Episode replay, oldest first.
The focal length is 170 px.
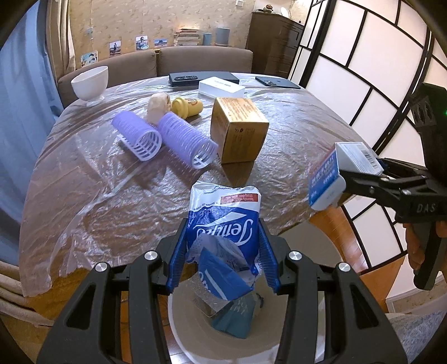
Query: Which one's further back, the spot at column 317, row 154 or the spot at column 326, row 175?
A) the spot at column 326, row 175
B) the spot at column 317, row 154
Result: B
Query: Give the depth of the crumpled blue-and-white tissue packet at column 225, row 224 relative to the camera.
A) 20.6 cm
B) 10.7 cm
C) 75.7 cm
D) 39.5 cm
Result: B
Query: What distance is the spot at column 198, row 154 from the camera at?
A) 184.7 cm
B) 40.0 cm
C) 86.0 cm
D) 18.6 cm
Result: D
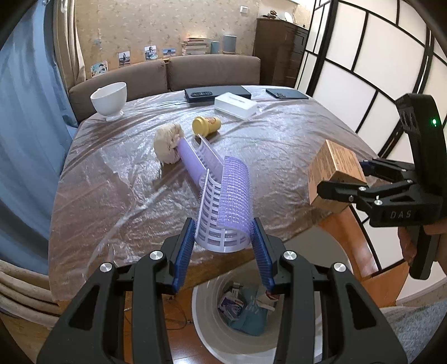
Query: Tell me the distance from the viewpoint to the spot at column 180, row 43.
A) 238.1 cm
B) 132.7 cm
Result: B
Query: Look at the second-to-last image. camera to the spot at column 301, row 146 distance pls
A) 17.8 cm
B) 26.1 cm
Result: B
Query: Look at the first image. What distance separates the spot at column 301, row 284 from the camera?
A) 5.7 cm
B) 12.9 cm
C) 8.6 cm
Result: A
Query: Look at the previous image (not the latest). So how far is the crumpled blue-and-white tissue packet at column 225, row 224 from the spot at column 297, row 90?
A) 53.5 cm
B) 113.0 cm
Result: A
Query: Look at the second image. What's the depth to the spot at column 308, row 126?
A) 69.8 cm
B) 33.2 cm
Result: B
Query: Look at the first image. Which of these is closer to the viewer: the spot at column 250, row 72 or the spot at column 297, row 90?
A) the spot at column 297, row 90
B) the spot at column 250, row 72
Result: A
